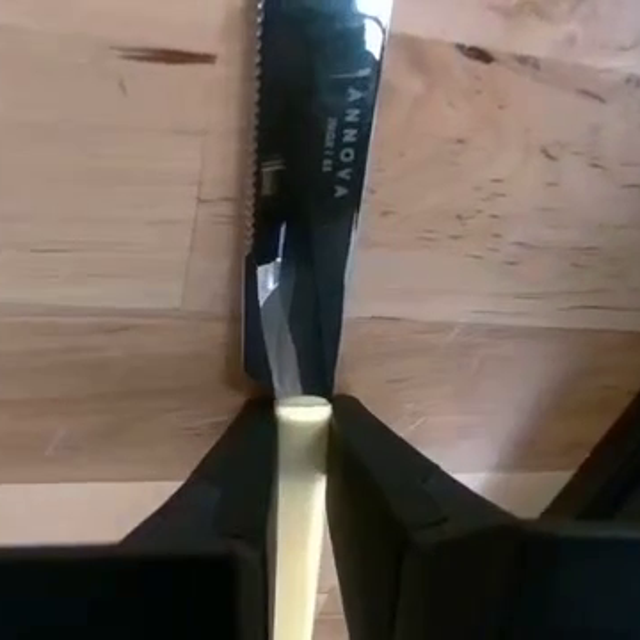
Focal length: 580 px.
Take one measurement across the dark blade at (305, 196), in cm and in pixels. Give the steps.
Physical span: about 1.5 cm
Edge pixels: (252, 194), (361, 199)
Apparent span = sqrt((361 - 252)^2 + (199 - 194)^2) = 109 px
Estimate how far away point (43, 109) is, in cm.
7.0
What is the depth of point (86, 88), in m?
0.07
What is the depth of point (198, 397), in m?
0.10
